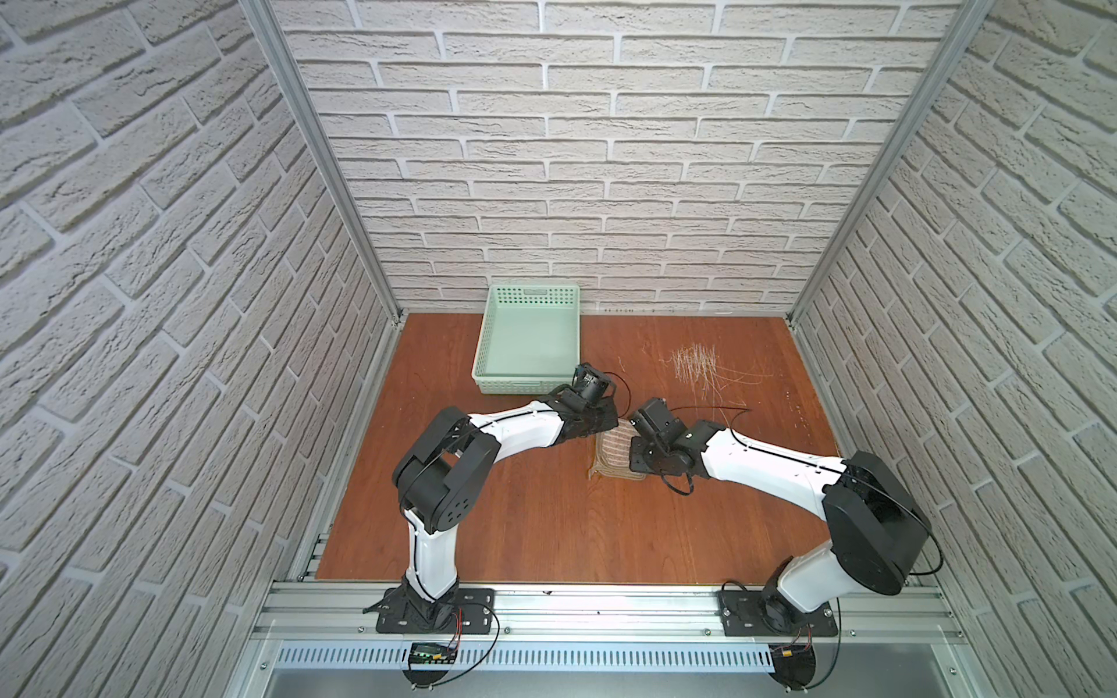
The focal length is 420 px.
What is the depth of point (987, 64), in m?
0.692
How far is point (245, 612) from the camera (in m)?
0.717
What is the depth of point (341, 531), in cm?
84.8
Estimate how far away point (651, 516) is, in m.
0.868
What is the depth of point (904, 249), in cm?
86.6
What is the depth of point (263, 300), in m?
0.735
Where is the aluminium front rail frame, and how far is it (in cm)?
(576, 627), 76.1 cm
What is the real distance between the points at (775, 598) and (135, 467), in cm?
91.1
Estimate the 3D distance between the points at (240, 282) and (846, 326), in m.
1.272
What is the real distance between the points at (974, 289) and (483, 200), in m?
0.967
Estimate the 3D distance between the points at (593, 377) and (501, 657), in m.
0.503
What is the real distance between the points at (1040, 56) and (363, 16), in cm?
105.5
